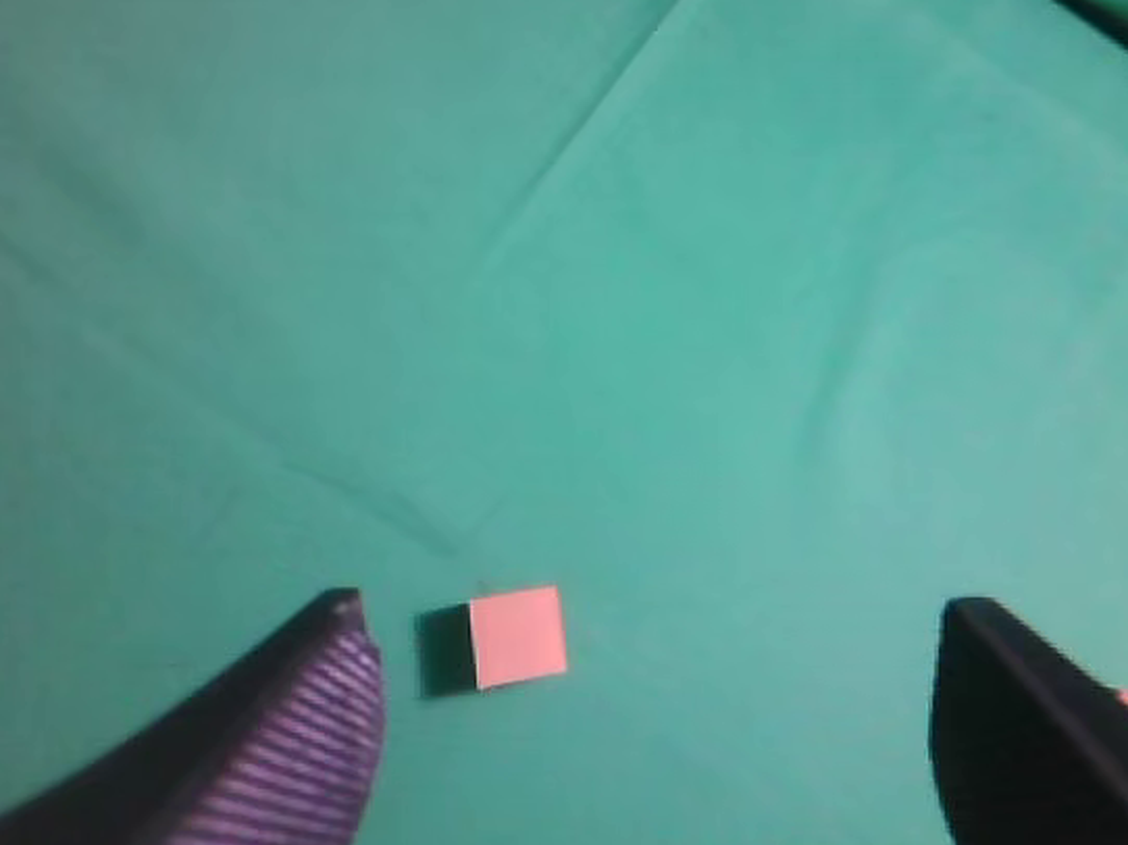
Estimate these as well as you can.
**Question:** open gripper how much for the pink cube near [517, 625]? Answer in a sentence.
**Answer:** The real-world width of the pink cube near [517, 625] is close to 0.030 m.

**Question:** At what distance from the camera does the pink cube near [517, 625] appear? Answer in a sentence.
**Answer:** The scene depth at the pink cube near [517, 625] is 0.349 m.

